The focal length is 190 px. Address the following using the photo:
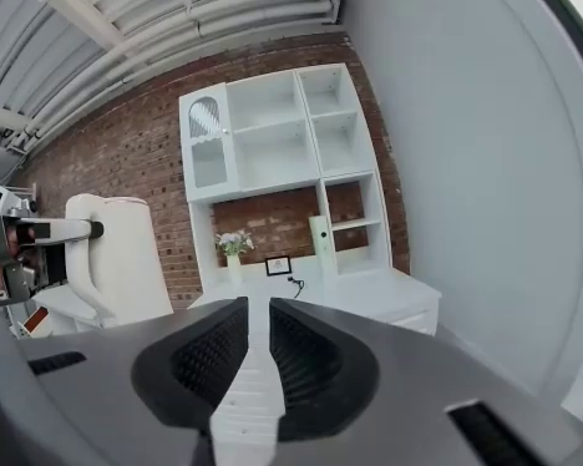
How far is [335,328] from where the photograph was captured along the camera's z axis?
3.08 inches

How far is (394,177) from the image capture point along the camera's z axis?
1235 mm

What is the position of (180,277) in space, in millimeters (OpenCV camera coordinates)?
(-834, 359, 1273)

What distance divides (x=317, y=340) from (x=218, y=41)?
183.6cm

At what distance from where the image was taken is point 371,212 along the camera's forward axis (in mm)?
1027

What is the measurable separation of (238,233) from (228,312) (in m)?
0.92

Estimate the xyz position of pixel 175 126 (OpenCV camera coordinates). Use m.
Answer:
(-0.898, -0.832, 1.151)

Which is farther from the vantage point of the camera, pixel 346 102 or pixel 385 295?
pixel 346 102

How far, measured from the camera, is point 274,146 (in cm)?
111.6

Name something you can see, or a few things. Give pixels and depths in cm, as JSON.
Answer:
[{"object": "kettle", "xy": [113, 258], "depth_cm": 21.3}]

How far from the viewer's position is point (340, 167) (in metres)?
1.14

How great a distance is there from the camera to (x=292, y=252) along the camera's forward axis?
126.3 cm

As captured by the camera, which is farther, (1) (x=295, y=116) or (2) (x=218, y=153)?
(1) (x=295, y=116)

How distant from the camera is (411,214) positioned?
3.874 ft

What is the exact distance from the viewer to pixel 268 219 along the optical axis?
4.061ft

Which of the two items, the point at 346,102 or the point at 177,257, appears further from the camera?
the point at 177,257

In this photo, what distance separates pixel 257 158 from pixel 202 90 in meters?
0.54

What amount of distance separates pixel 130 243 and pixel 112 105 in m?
2.15
